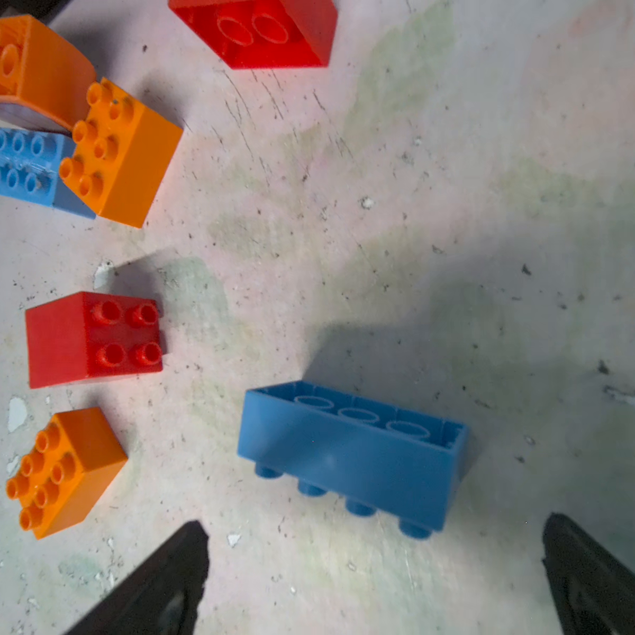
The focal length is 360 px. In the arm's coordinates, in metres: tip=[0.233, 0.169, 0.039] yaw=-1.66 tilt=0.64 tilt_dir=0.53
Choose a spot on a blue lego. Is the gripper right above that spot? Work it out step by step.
Blue lego: at (348, 456)
Where the gripper would land: (371, 529)
Error right in the image ≈ -0.005 m
Error up in the image ≈ 0.019 m
Image right, in the arm's axes = (cos(yaw), sin(yaw)) = (cos(-1.66), sin(-1.66)) = (-0.089, -0.996)
Image up, in the arm's axes = (-sin(yaw), cos(yaw)) = (0.996, -0.089)
Move = error right × image right + error up × image up = -0.005 × (-0.089, -0.996) + 0.019 × (0.996, -0.089) = (0.019, 0.003) m
Target = tip + move = (0.233, 0.169) + (0.019, 0.003) = (0.252, 0.172) m
Distance to move = √(0.019² + 0.003²) = 0.019 m
Lined up (within 0.02 m)? 0.019 < 0.02, so yes
